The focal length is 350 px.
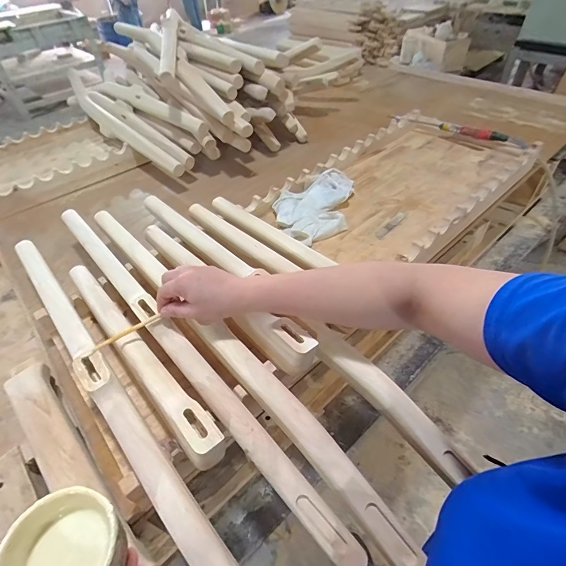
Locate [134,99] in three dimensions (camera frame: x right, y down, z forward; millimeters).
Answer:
(-447, -553, 1030)

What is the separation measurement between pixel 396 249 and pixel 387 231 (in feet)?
0.16

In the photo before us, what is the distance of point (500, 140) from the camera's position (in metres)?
0.89

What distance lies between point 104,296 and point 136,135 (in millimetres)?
587

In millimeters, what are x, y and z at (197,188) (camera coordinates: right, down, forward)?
(-228, -253, 919)

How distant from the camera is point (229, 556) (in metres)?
0.33

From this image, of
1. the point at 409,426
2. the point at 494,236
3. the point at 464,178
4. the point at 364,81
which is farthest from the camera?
the point at 364,81

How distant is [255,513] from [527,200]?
41.83 inches

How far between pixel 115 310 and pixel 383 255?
47.8cm

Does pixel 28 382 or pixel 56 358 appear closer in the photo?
pixel 28 382

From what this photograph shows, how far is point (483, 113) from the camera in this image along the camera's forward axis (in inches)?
43.19

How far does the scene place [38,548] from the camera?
26.9 cm

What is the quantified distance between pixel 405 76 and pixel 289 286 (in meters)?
1.30

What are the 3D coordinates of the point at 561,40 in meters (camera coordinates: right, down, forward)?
(1.210, -1.055, 1.516)

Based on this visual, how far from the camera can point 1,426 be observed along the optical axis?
0.66m

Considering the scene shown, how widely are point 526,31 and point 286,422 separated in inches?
81.65

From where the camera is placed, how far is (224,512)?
566 millimetres

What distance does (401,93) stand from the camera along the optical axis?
1.21 metres

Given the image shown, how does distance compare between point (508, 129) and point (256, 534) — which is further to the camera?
point (508, 129)

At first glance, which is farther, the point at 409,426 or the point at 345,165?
the point at 345,165

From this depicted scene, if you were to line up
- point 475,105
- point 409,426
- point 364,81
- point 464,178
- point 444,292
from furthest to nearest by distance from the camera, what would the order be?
point 364,81
point 475,105
point 464,178
point 409,426
point 444,292

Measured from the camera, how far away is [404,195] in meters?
0.80

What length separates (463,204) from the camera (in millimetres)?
687
